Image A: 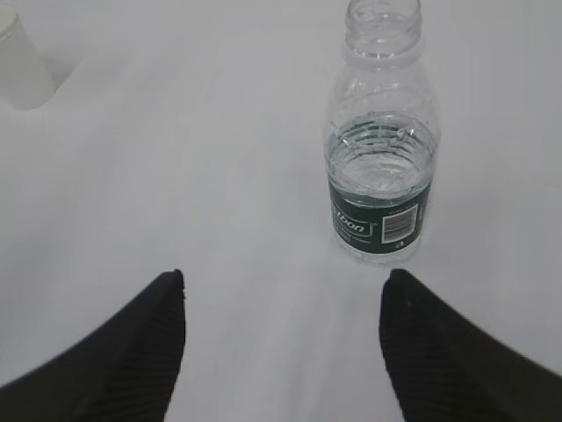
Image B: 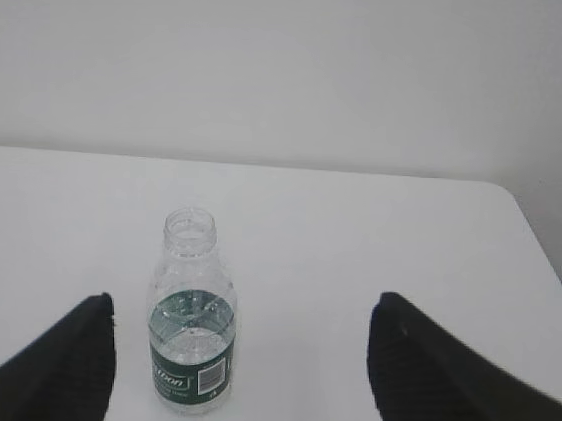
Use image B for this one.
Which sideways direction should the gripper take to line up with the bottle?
left
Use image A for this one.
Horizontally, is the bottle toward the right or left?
right
